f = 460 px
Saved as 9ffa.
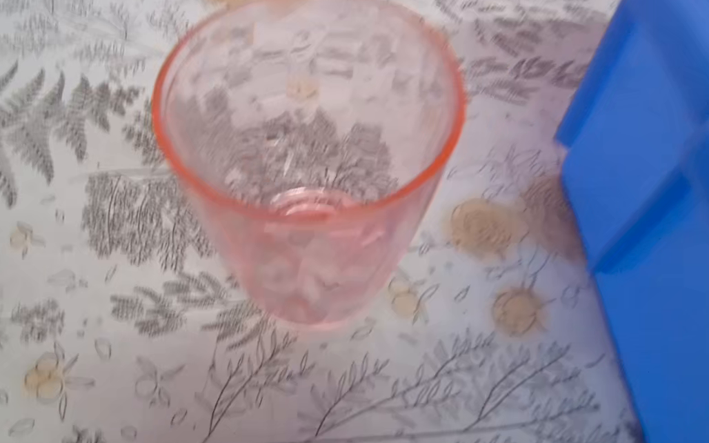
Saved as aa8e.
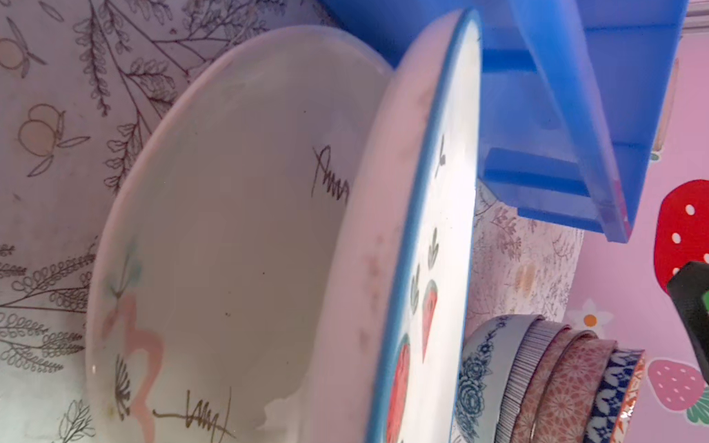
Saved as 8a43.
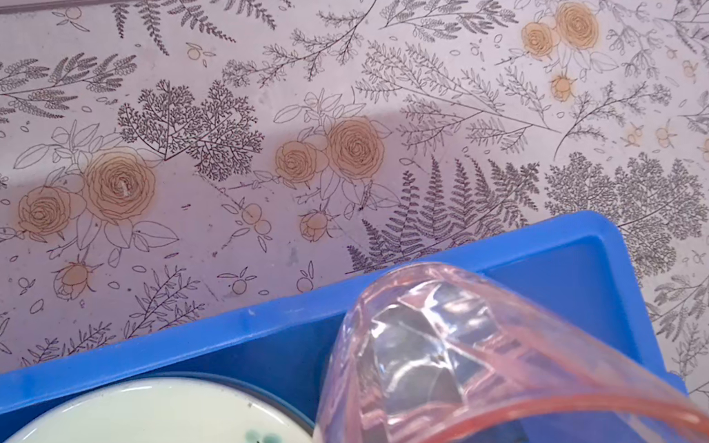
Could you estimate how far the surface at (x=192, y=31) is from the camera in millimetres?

290 mm.

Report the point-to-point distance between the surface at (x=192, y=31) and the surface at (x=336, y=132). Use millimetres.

110 mm.

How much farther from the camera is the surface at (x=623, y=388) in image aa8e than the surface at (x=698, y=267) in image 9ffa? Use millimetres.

166 mm.

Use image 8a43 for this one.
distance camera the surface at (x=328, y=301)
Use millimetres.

183 mm.

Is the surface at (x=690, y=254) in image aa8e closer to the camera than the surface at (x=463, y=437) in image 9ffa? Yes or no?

No.

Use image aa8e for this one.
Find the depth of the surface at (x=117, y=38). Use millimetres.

135 mm.

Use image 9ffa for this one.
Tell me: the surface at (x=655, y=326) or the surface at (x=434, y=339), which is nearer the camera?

The surface at (x=655, y=326).

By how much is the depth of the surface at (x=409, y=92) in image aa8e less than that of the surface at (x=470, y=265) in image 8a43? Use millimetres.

122 mm.

